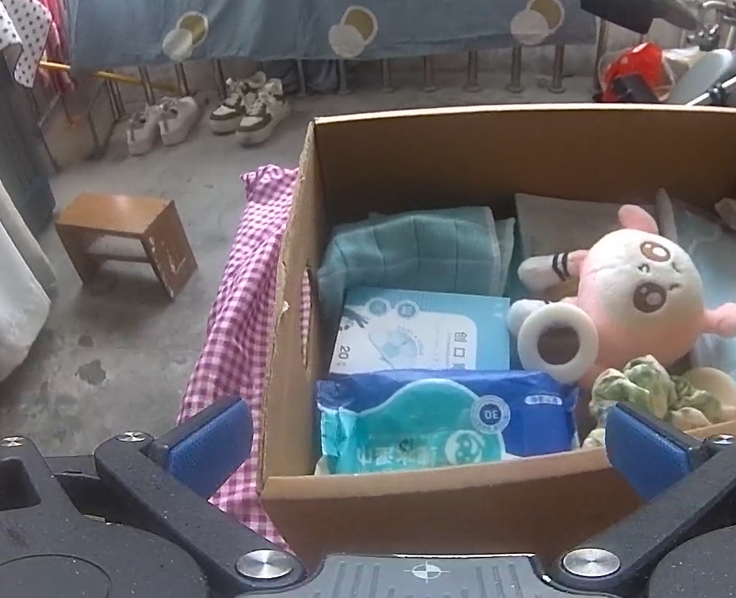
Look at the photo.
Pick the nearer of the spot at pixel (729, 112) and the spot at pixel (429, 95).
spot at pixel (729, 112)
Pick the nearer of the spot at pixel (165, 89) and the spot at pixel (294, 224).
spot at pixel (294, 224)
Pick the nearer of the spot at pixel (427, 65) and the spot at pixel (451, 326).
spot at pixel (451, 326)
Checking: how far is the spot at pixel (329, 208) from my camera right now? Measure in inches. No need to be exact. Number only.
17
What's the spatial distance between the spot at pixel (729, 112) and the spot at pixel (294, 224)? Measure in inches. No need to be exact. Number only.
14
